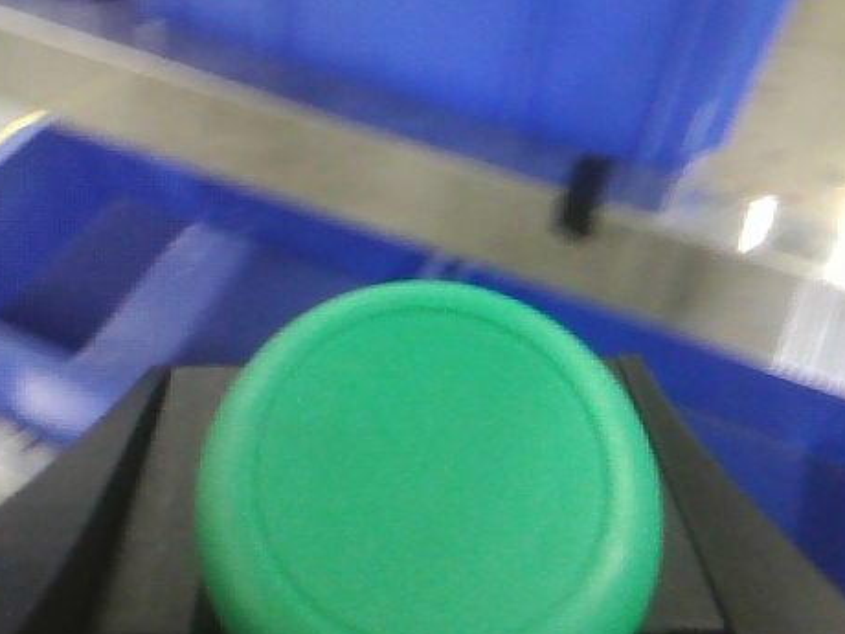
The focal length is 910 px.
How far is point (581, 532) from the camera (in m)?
0.08
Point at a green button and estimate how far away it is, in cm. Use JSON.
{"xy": [430, 476], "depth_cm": 8.4}
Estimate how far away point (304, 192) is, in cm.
46.3
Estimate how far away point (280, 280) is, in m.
1.07
